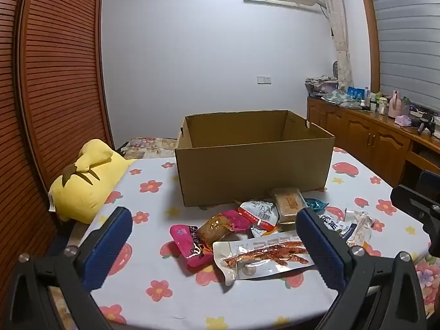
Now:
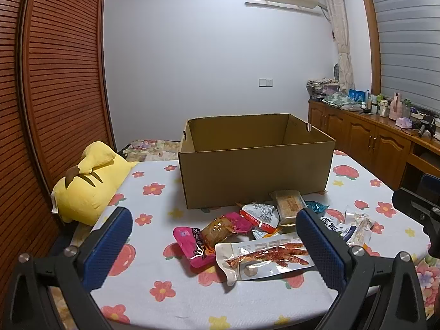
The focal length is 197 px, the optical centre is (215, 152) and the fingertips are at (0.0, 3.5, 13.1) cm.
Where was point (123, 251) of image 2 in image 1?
[122, 250]
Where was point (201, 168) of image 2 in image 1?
[198, 165]
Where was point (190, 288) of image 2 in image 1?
[187, 288]
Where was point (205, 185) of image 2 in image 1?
[202, 182]
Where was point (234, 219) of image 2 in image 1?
[232, 216]
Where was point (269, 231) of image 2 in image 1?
[267, 229]
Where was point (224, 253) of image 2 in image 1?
[221, 252]
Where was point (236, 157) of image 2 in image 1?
[234, 153]
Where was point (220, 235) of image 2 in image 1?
[218, 233]
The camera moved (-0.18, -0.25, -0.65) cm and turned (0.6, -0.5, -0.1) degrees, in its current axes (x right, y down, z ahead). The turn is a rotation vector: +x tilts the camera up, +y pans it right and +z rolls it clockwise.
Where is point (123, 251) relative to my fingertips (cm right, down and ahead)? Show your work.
Match in image 1: (122, 250)
Lens distortion: too large to triangulate
Depth by eye ≈ 26.8 cm
Right of the camera ≈ -15.0 cm
Down from the camera ≈ 16.3 cm
From the fingertips = (right, down, depth) − fingertips = (-15.0, 16.3, 26.8) − (0.0, 3.5, 13.1) = (-15.0, 12.8, 13.7) cm
Would the fingertips close on that exact spot? no
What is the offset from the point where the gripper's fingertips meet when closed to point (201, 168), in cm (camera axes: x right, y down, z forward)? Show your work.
Match in image 1: (198, 165)
Lens distortion: small
Without the rotation = (198, 165) rotated by (-0.6, 0.5, 0.1) degrees = (200, 167)
Parallax in x = 200 − 201 = -1 px, too small to triangulate
Depth by eye ≈ 33.4 cm
Right of the camera = (x − centre x) × depth / focal length = (201 − 215) × 33.4 / 197 = -2.4 cm
Down from the camera = (y − centre y) × depth / focal length = (168 − 152) × 33.4 / 197 = 2.7 cm
From the fingertips = (right, down, depth) − fingertips = (-2.4, 2.7, 33.4) − (0.0, 3.5, 13.1) = (-2.4, -0.8, 20.3) cm
Would the fingertips close on that exact spot? no
